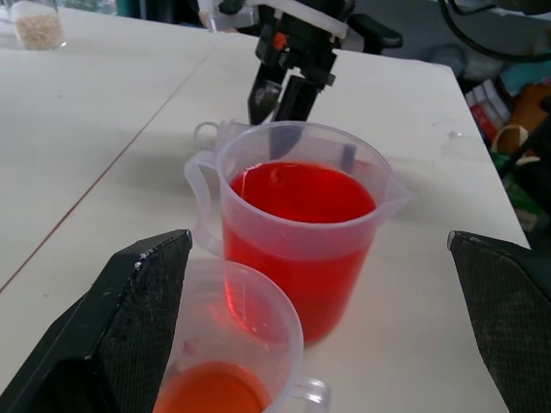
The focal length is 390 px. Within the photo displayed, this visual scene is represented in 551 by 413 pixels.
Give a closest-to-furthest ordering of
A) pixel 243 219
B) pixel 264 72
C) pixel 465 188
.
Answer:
pixel 243 219 < pixel 264 72 < pixel 465 188

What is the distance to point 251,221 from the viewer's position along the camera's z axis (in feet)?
0.57

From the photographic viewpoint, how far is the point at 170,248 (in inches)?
3.42

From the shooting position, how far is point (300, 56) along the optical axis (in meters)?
0.28

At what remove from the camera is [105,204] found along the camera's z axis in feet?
0.99

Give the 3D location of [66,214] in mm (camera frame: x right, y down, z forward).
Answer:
(-158, 6, 291)

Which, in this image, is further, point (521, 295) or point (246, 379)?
point (246, 379)

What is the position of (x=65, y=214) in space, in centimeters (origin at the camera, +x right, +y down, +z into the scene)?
(-15.9, 0.6, 29.0)

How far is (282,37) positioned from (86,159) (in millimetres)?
205

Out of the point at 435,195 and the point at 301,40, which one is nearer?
the point at 301,40

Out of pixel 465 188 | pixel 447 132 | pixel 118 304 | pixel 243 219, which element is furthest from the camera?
pixel 447 132

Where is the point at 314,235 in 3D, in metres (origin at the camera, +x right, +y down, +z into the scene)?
(0.018, 0.013, 0.170)

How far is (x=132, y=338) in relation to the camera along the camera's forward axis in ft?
0.22

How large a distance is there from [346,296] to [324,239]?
66mm

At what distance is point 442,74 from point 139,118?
461mm

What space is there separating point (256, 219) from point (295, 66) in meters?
0.16

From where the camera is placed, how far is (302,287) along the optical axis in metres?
0.19

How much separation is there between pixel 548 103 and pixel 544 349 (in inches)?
45.66

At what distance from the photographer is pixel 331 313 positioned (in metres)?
0.22

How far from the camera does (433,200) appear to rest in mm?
345

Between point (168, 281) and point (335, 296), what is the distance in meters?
0.14

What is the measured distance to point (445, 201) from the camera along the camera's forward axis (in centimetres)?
34.6

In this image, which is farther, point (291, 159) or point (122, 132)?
point (122, 132)
